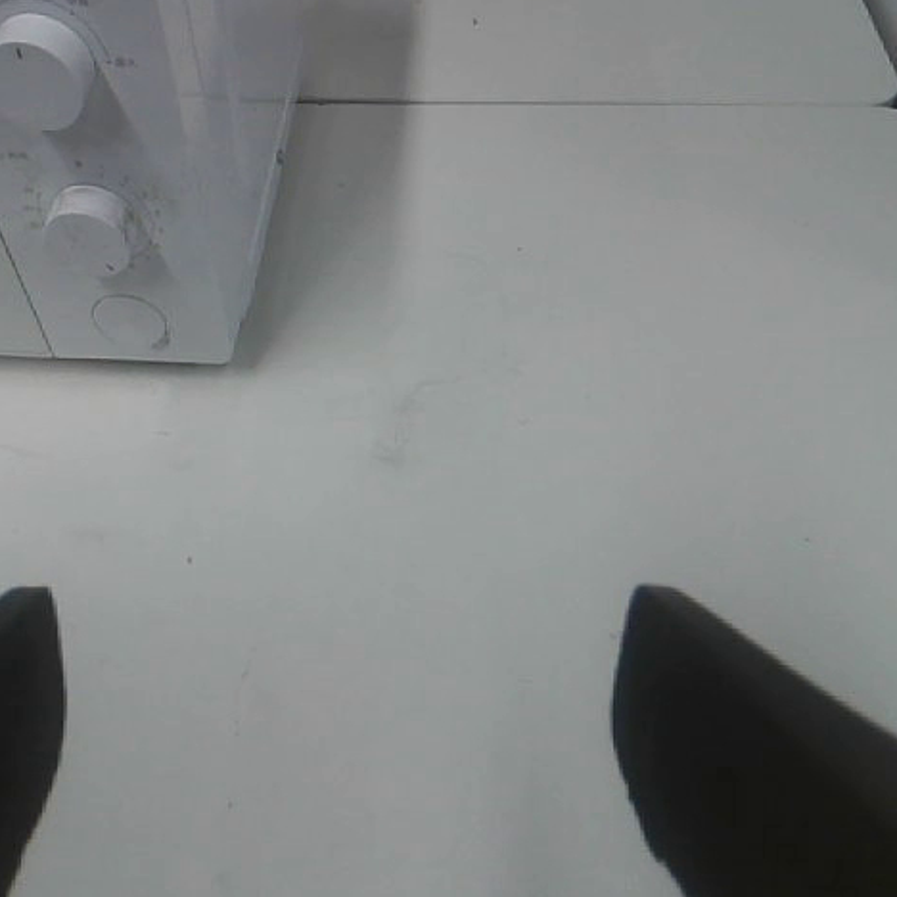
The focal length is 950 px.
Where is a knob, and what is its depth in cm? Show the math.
Location: (37, 62)
Edges: (16, 119), (60, 23)
Apparent size = sqrt((60 - 16)**2 + (119 - 23)**2) = 106 px
Real size ~ 3.9 cm
Depth = focal length * real size / apparent size = 950 * 3.9 / 106 = 35.0 cm
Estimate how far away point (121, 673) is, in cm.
39.7
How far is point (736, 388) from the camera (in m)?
0.474
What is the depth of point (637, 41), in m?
0.668
